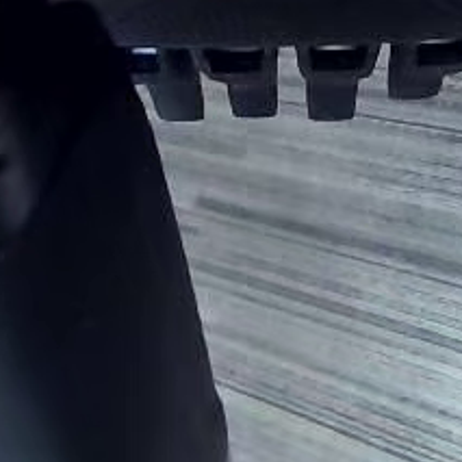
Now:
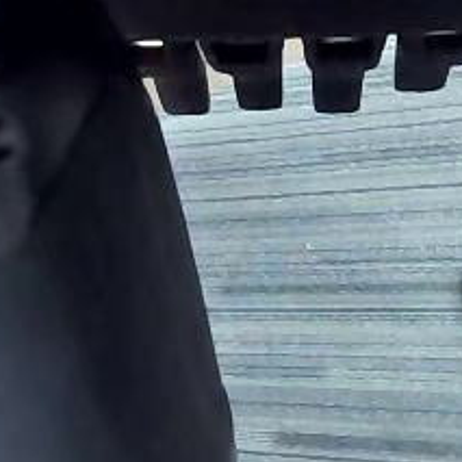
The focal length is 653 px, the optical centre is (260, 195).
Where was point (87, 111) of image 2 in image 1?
on the gripper
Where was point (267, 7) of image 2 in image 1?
on the gripper
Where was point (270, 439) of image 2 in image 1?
[189, 199]
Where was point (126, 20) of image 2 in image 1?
on the gripper
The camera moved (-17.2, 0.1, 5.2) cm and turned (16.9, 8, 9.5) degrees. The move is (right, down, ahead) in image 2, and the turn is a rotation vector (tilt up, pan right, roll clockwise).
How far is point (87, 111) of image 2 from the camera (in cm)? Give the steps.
Same point in image 1: it moves with the camera, so can't triangulate
Estimated depth ≈ 6.0 cm
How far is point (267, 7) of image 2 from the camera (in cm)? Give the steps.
Same point in image 1: it moves with the camera, so can't triangulate
Estimated depth ≈ 6.6 cm
